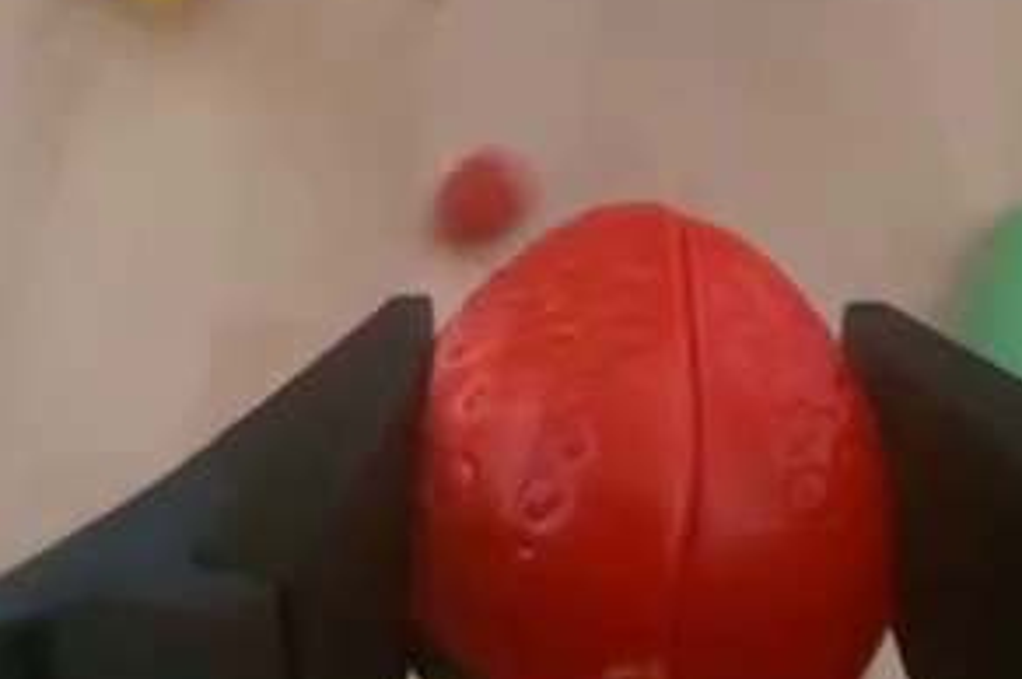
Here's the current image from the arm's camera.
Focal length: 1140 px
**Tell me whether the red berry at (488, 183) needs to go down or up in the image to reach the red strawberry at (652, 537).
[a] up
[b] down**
b

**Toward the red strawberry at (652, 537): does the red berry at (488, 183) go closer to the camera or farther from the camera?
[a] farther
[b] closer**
b

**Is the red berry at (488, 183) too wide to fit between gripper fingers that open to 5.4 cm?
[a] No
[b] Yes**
a

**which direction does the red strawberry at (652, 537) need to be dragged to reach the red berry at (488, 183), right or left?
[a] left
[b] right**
a

